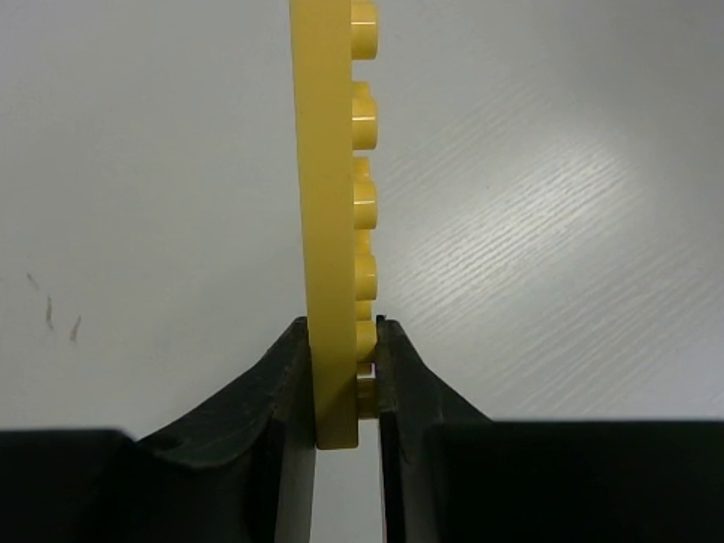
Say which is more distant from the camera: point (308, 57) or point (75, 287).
point (75, 287)
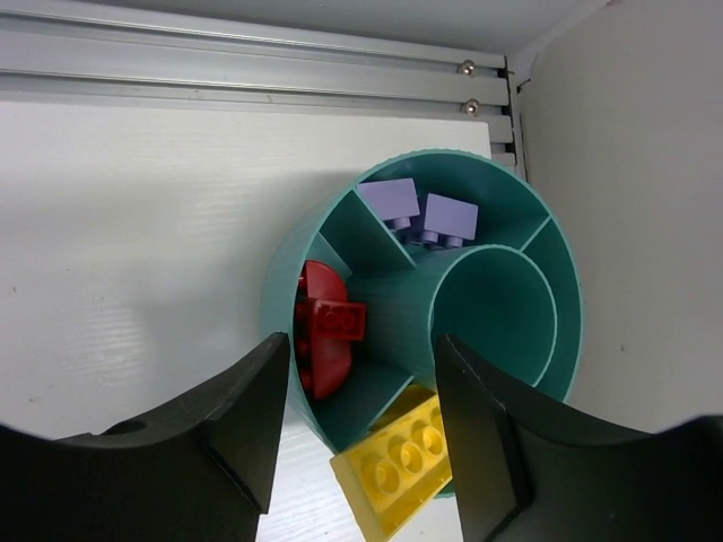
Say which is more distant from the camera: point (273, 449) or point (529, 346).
point (529, 346)
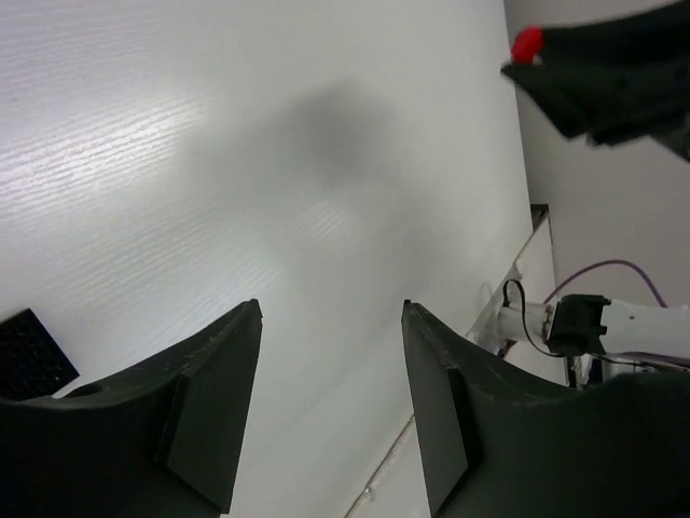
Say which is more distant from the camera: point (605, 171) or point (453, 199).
point (605, 171)
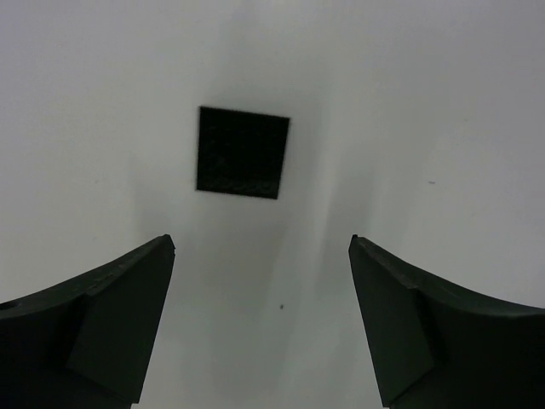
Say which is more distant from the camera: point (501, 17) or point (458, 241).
point (458, 241)
